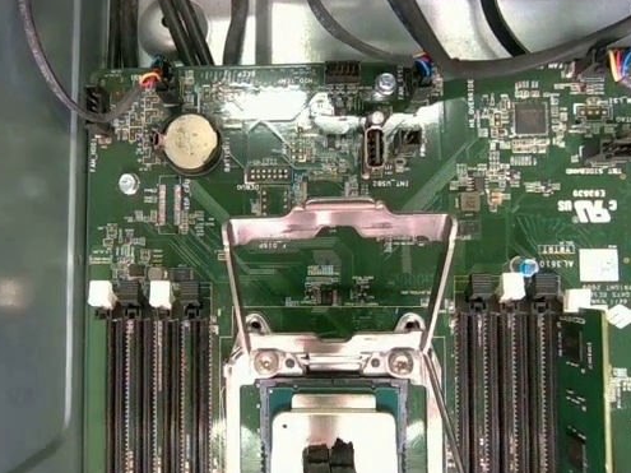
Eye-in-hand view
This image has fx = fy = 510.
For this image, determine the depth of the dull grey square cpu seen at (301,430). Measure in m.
Roughly 0.17 m
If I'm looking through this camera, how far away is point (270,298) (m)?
Roughly 0.18 m
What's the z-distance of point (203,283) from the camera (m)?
Roughly 0.18 m
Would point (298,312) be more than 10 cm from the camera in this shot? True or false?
True
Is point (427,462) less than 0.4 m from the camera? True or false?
True
